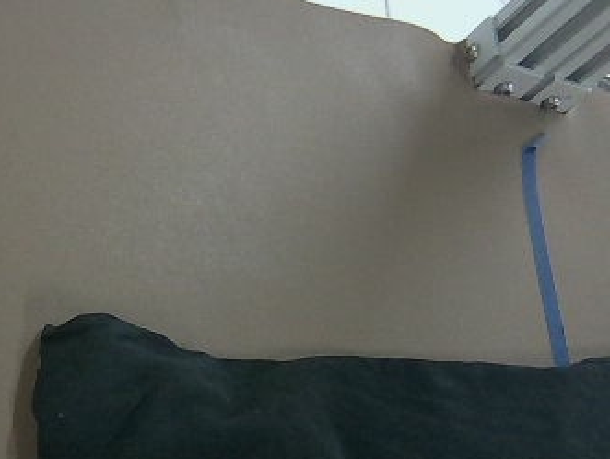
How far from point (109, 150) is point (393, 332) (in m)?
0.146

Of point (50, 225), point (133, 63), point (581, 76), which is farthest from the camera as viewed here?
point (581, 76)

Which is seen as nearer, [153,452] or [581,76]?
[153,452]

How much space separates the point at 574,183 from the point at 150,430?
0.292m

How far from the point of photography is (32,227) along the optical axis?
315 millimetres

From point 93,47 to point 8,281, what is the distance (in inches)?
4.64

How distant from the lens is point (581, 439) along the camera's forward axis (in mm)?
399

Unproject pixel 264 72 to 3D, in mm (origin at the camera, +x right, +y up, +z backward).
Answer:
(-19, 74, -409)

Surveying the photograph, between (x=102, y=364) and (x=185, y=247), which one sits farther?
(x=185, y=247)

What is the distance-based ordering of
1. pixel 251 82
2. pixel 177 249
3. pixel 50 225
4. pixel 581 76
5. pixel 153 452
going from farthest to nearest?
1. pixel 581 76
2. pixel 251 82
3. pixel 177 249
4. pixel 50 225
5. pixel 153 452

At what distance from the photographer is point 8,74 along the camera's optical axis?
0.339 metres

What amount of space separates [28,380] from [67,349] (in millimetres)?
17

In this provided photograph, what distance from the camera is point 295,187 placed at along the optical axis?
38.8 centimetres

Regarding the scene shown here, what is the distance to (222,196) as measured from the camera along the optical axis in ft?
1.200

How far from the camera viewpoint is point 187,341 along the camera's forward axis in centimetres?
32.9

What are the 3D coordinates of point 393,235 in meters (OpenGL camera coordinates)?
(0.040, -0.003, -0.405)

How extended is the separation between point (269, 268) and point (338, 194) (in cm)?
5.7

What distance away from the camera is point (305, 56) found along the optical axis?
42.7 centimetres

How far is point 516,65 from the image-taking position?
1.512 feet

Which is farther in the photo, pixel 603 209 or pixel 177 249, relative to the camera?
pixel 603 209

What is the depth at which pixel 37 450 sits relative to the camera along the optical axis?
0.279m

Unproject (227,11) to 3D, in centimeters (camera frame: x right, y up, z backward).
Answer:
(-3.7, 10.4, -41.4)

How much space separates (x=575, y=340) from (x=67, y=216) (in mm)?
258
